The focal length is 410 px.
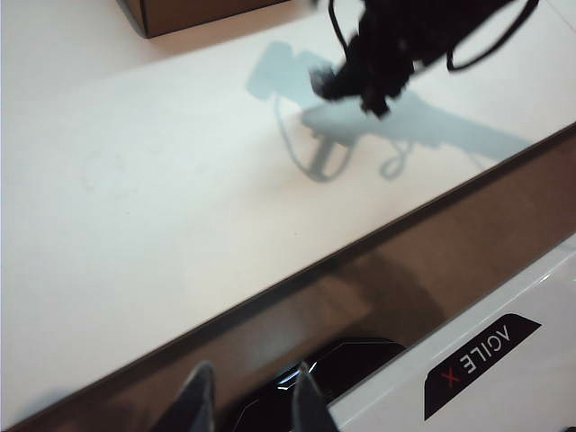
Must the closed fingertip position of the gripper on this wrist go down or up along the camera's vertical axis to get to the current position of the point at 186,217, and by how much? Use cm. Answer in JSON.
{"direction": "up", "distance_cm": 3.8}

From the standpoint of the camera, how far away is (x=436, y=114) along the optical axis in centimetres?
46.3

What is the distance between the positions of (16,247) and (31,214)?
0.03 metres

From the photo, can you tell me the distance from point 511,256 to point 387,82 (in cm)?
120.3

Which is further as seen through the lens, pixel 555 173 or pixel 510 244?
pixel 555 173

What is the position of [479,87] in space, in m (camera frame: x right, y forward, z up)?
(0.221, 0.494, 0.156)

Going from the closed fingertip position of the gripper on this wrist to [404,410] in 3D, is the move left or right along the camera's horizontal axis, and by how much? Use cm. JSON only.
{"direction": "right", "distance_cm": 9.4}

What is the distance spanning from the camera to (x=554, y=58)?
1.801 feet

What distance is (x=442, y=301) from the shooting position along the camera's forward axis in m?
1.20

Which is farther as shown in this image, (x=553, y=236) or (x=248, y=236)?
(x=553, y=236)

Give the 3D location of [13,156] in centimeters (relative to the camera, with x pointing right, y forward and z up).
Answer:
(-23.3, 34.0, 5.1)

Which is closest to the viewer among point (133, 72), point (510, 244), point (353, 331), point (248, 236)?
point (248, 236)

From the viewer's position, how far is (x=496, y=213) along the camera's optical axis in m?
1.37

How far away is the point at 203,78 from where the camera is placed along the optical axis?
41.1 cm

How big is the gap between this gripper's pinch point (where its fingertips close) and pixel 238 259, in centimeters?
25.7

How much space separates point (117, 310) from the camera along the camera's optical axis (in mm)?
313

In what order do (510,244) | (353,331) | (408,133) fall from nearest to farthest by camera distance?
1. (408,133)
2. (353,331)
3. (510,244)

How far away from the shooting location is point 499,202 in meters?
1.39

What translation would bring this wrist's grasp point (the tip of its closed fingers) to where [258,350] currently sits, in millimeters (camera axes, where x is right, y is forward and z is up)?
(-84, 936, -299)

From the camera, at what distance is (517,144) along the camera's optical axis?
18.58 inches

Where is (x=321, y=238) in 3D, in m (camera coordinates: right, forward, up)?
(0.024, 0.373, -0.019)

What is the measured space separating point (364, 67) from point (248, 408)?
854 millimetres

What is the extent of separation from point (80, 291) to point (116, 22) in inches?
10.68

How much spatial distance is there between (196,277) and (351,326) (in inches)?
33.26

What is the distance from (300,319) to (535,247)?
0.83 meters

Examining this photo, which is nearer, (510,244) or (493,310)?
(493,310)

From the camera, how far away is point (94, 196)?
34.2 cm
